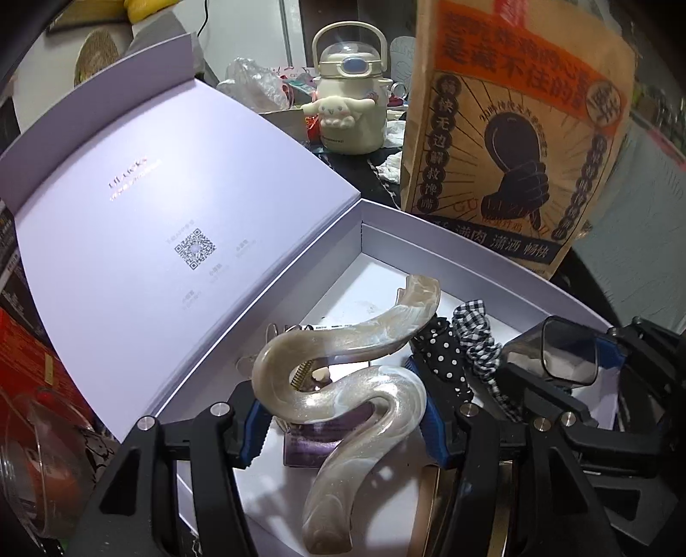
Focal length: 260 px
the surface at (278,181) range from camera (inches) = 6.3
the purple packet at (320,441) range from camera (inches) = 5.0
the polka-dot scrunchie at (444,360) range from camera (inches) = 5.5
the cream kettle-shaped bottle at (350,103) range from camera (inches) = 10.0
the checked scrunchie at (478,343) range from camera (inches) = 5.4
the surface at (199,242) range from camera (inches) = 5.2
